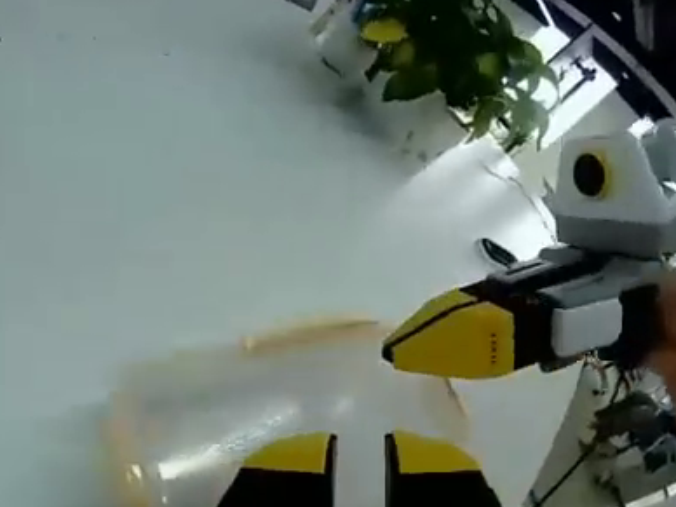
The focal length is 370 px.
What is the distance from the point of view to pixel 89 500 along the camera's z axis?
0.109m

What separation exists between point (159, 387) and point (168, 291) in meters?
0.060

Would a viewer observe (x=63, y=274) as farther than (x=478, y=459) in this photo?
No

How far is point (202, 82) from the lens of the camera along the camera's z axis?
0.360 metres

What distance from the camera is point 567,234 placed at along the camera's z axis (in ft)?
0.593

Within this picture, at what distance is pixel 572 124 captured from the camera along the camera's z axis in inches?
158.96

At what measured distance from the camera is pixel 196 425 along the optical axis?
0.168 meters

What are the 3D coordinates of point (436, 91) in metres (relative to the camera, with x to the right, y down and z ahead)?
(0.145, -0.245, 0.505)

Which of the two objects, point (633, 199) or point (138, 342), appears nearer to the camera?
point (633, 199)

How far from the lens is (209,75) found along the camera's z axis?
1.241ft

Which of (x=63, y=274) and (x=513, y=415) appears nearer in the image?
(x=63, y=274)

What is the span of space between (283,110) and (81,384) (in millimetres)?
379

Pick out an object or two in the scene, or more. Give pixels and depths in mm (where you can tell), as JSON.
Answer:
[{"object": "white table", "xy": [72, 180], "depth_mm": 198}, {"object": "yellow latch", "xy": [307, 337], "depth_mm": 251}, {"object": "clear plastic food container", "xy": [220, 415]}, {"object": "potted plant", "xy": [464, 40], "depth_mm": 436}]

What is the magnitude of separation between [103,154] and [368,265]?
9.85 inches

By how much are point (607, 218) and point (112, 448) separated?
0.870 feet

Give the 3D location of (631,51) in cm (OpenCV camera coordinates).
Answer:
(374.8, -269.7, 310.3)

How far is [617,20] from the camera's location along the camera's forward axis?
118.78 inches

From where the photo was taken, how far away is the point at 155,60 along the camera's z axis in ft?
1.092
